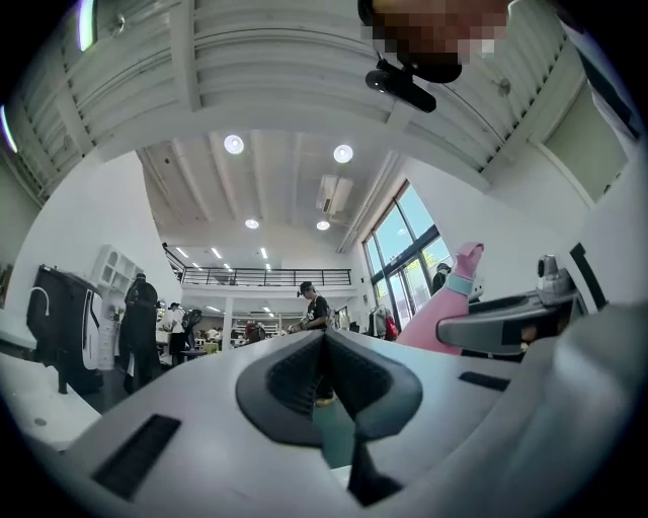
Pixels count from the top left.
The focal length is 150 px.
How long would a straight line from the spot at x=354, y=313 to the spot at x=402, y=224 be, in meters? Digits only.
4.29
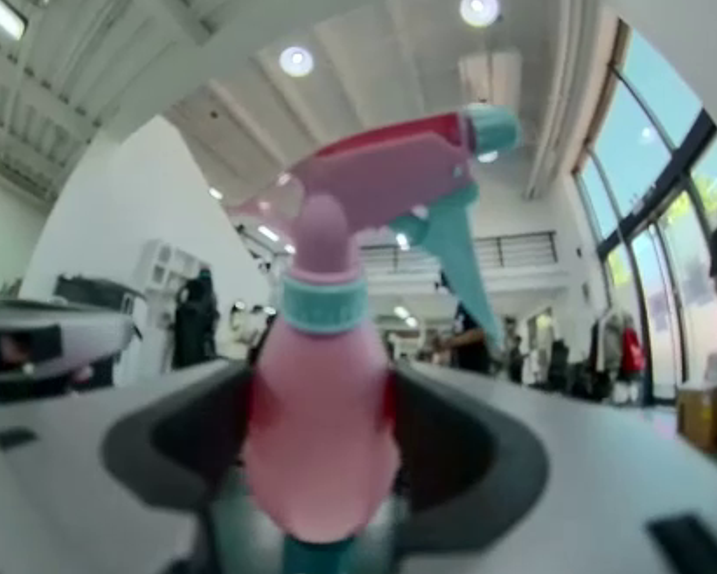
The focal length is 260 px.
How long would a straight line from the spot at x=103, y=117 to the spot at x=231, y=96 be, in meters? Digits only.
4.59
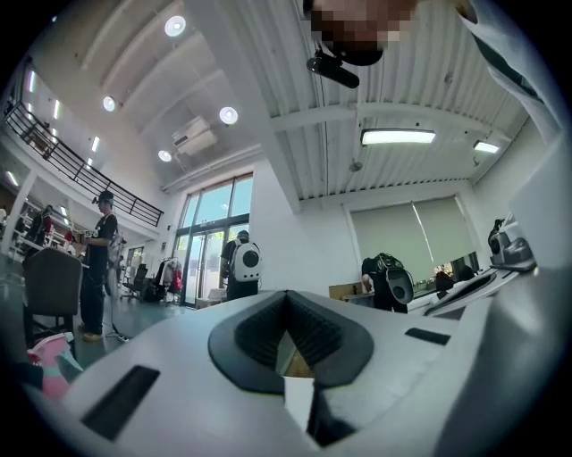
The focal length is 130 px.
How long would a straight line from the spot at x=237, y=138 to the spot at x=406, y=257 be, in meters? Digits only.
6.13
